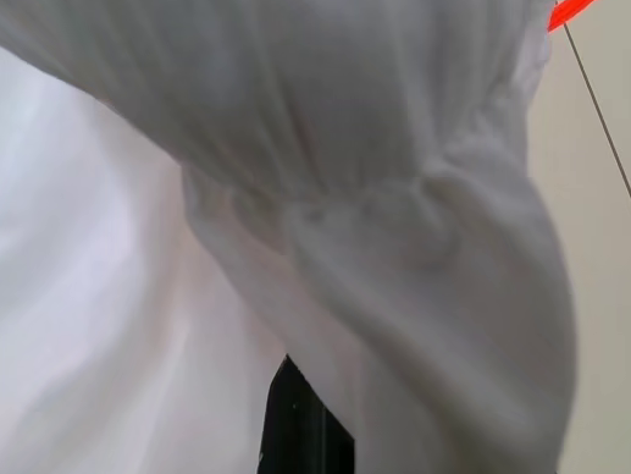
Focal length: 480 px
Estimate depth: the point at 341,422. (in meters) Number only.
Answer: 0.072
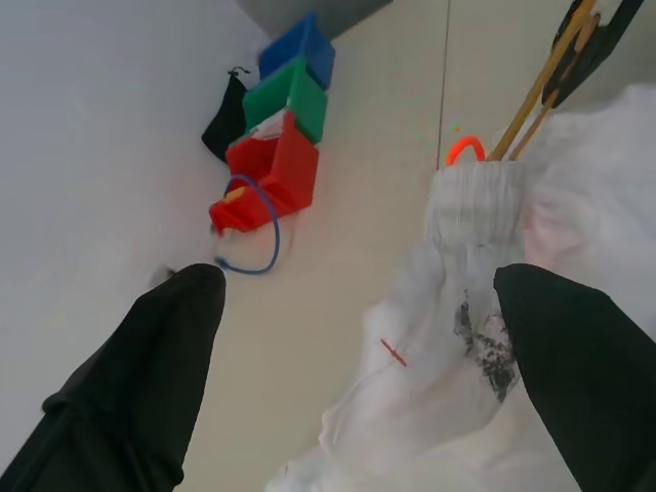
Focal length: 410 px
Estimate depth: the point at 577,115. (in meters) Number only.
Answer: 0.318
